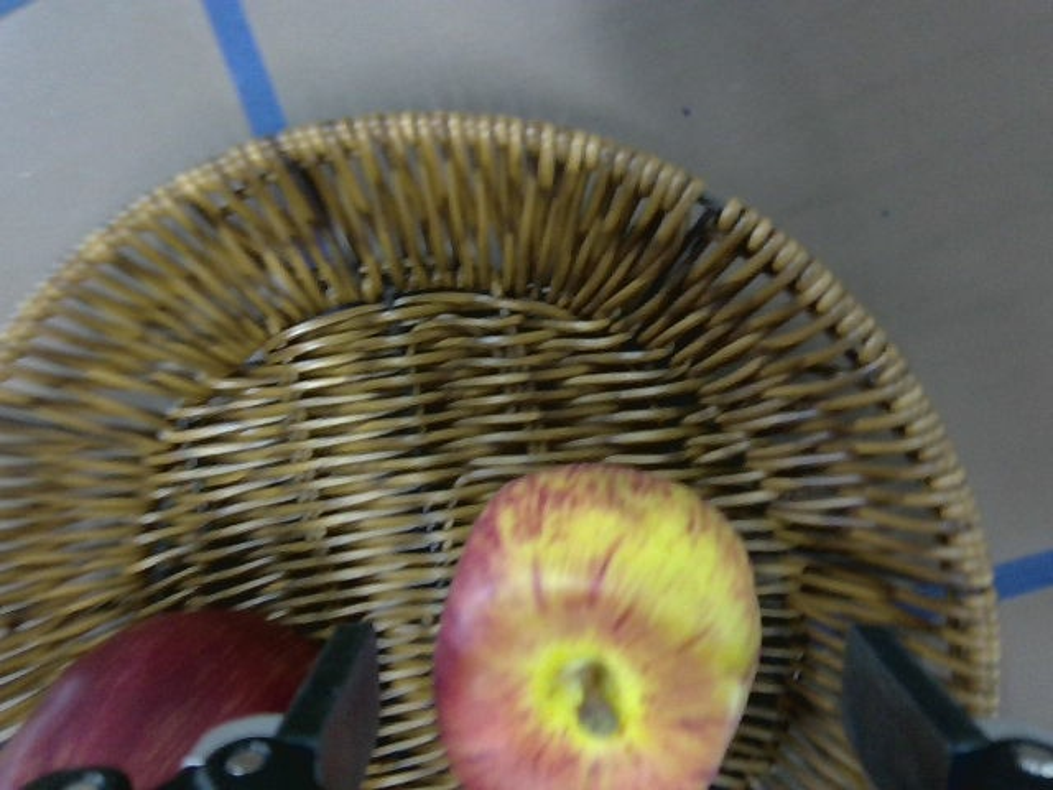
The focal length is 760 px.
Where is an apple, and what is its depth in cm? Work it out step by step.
Pixel: (591, 632)
Edges: (441, 627), (759, 627)
Apparent span = 759 - 441 = 318 px
Physical span ≈ 5.5 cm
Depth = focal length · physical span / apparent span = 760 · 5.5 / 318 = 13.1 cm
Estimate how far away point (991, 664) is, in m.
0.149
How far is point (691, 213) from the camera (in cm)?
15.3
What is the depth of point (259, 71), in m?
0.176
